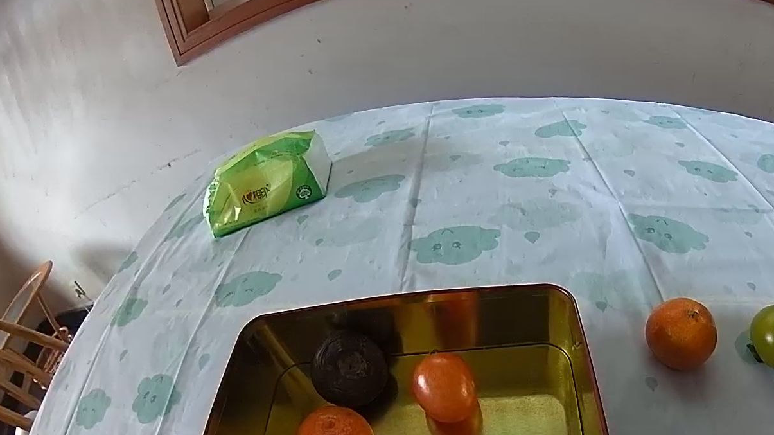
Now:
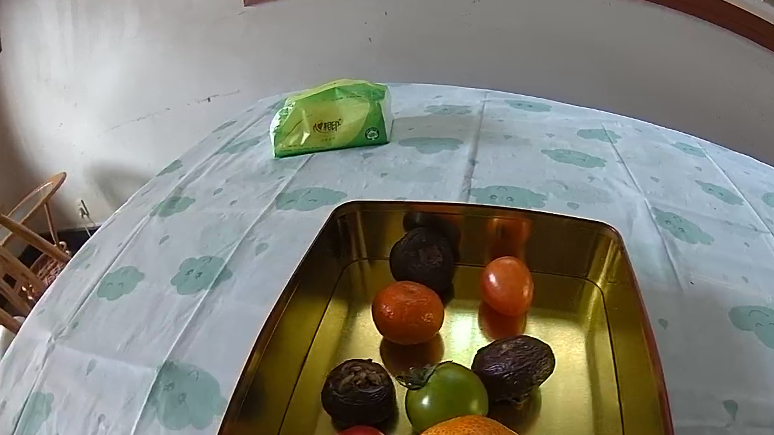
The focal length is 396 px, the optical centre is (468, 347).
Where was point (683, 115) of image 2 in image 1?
[654, 80]
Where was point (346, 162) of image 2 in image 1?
[282, 231]
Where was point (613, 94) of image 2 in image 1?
[575, 73]
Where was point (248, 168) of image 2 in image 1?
[193, 253]
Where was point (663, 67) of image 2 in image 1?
[623, 32]
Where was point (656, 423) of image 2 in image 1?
out of view
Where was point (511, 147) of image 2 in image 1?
[459, 170]
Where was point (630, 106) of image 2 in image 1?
[596, 82]
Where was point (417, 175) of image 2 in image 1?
[353, 234]
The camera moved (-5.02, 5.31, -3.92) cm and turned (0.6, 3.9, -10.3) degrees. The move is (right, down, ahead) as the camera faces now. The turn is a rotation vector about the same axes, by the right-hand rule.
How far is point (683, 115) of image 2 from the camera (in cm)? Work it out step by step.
Same point in image 1: (654, 80)
Lens distortion: too large to triangulate
Estimated depth ≈ 66.6 cm
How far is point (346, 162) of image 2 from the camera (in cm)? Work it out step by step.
Same point in image 1: (282, 231)
Lens distortion: too large to triangulate
Estimated depth ≈ 36.2 cm
